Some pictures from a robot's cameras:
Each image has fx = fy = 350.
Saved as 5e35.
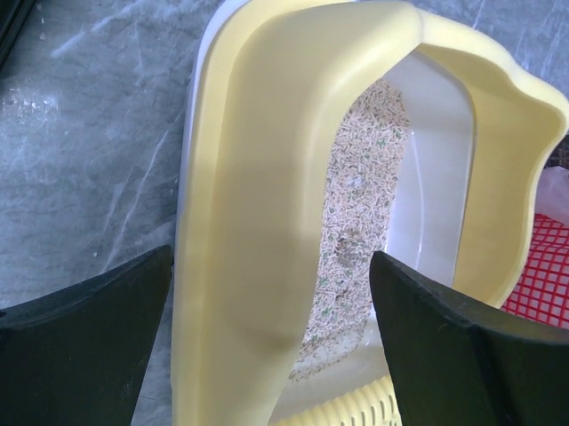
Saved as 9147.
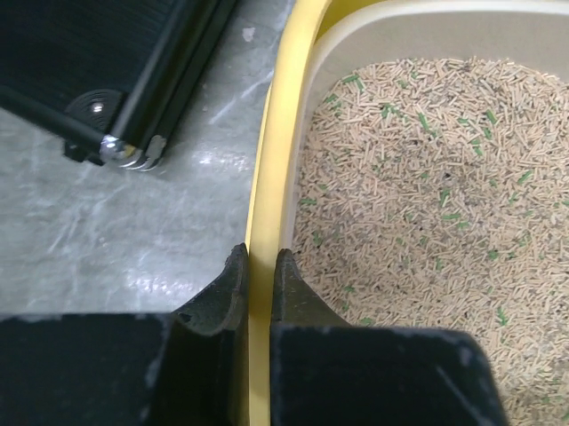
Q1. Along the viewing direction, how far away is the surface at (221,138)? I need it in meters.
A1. 0.249

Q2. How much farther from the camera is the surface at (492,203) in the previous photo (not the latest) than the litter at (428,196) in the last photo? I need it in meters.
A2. 0.070

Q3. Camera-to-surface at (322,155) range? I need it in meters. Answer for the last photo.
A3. 0.217

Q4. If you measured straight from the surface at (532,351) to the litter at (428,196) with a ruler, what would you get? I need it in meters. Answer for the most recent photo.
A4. 0.143

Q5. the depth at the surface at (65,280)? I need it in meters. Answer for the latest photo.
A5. 0.252

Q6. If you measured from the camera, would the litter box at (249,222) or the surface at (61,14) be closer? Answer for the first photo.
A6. litter box at (249,222)

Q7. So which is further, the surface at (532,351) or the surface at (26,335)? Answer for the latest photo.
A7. surface at (532,351)

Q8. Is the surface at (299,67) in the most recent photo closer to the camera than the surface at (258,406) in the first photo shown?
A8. Yes.

